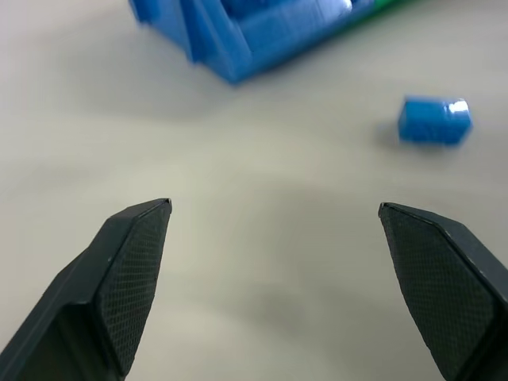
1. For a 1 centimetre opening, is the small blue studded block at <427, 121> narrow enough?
No.
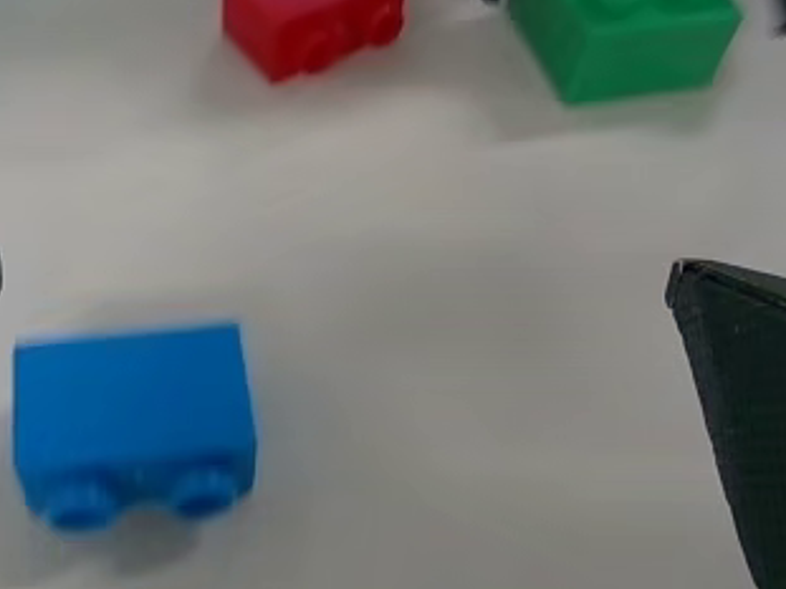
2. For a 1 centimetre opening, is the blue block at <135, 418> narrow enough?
No.
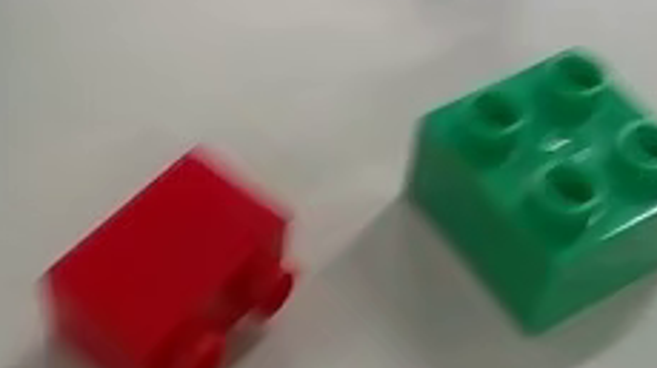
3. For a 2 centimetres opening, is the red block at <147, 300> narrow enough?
No.
